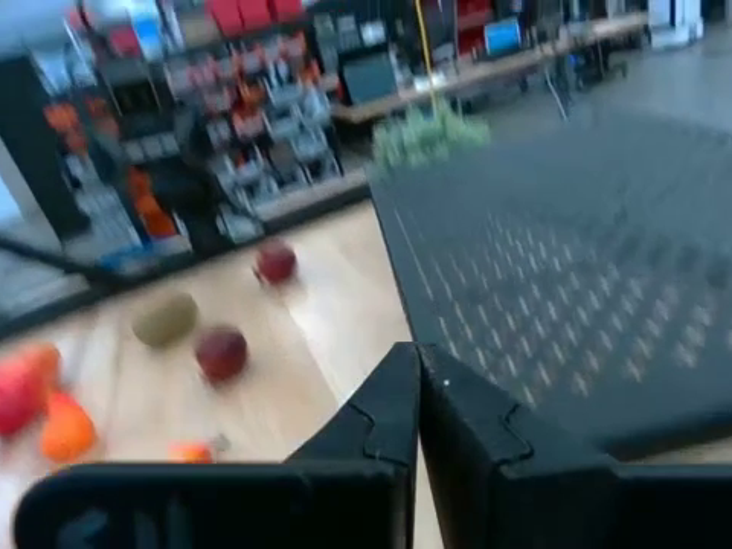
Query: What is the depth value of the spot at (8, 127)? (in meters) Roughly is fine.
Result: About 3.5 m.
Query: What is the depth value of the spot at (467, 35)? (in meters) Roughly is fine.
Result: About 3.3 m.
Query: What is the depth value of the spot at (270, 302)? (in meters) Roughly is fine.
Result: About 0.6 m.
Query: What is the depth value of the spot at (722, 23)? (in meters) Roughly is fine.
Result: About 5.3 m.
Query: What is the depth value of the spot at (138, 217)? (in meters) Roughly is fine.
Result: About 2.7 m.
